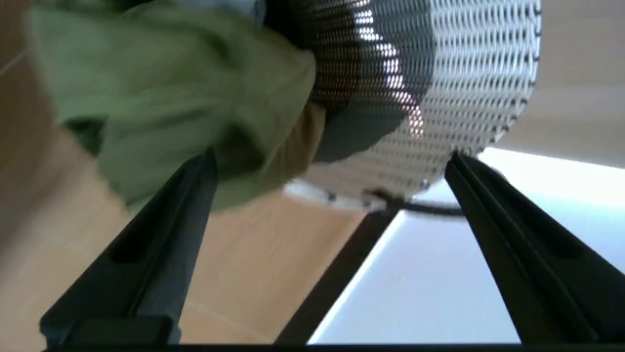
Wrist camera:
Depth to the point at <254, 304>, please. Give it in cm.
Answer: approximately 83.5 centimeters
Depth to the point at <39, 273>, please. Give it in cm.
Answer: approximately 55.3 centimeters
Depth to the point at <560, 212>, please. Give it in cm.
Answer: approximately 70.8 centimeters
Depth to the point at <601, 239>, please. Give it in cm.
Answer: approximately 64.0 centimeters
Depth to the point at <350, 314>, please. Give it in cm.
Answer: approximately 86.5 centimeters
Depth to the point at <28, 238>, please. Give it in cm.
Answer: approximately 53.4 centimeters
Along the viewing direction, how far away is the point at <461, 245> in cm?
Answer: approximately 80.3 centimeters
